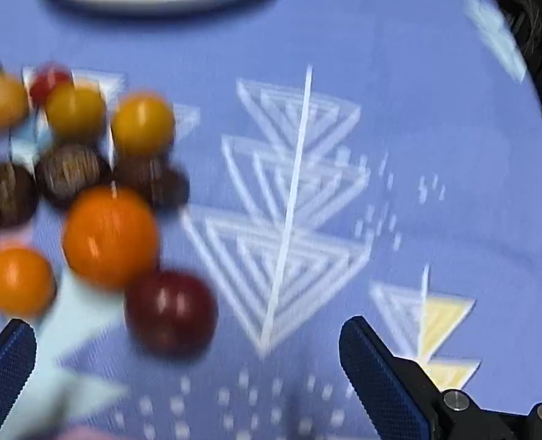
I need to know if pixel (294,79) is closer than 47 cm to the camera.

Yes.

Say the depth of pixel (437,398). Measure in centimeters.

~7.6 cm.

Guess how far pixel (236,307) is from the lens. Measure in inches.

~7.0 in.

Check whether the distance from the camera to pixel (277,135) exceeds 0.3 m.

No.

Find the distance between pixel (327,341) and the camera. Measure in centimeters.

~17.8 cm.

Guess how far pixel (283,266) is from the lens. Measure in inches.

~7.6 in.

